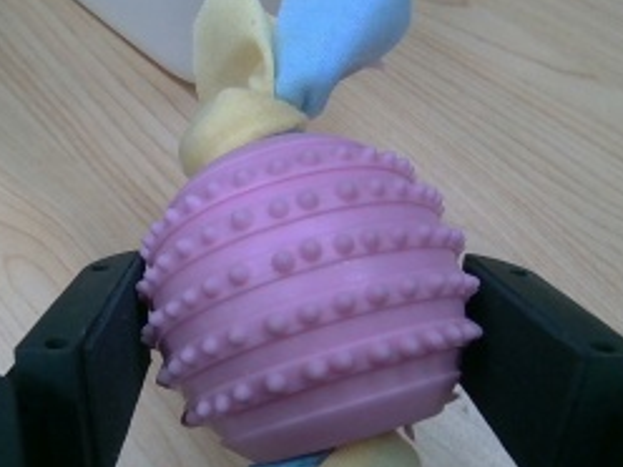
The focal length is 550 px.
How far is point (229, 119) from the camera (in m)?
0.087
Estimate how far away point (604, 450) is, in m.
0.068
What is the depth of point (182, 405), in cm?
17.8
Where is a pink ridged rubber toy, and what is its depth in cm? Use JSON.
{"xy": [307, 289], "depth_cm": 6.9}
